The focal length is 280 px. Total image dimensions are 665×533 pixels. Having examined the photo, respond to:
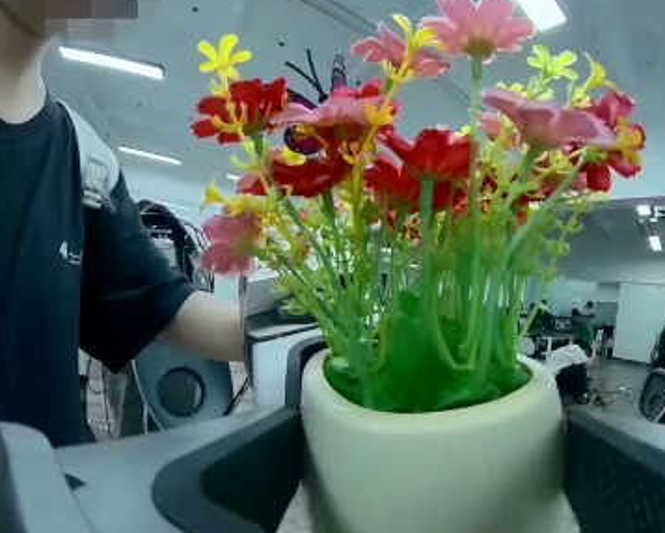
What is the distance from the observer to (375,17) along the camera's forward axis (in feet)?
6.865

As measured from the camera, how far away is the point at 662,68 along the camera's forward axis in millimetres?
987

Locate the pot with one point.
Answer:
[433,500]

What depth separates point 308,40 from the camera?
2.735 meters

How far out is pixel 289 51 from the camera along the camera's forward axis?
117.13 inches

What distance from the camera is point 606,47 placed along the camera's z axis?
1.189 m

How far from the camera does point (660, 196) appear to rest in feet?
3.800
